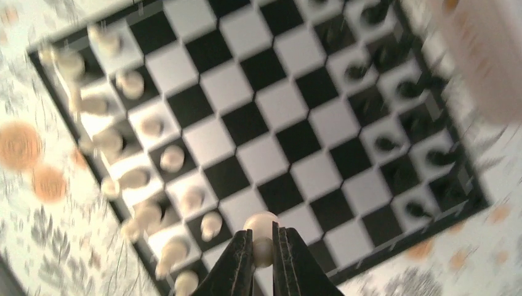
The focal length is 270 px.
The white pawn at pixel [212, 220] width? Reply in plain English.
About 1.6 cm, judging by the image.

What distance is the black-and-white chequered board from the camera at? Reply in plain English.
About 20.8 cm from the camera.

How far does the white pawn at pixel [212, 220] lie from the point of view of this shot? Reply in plain English.
Roughly 20.5 cm from the viewpoint.

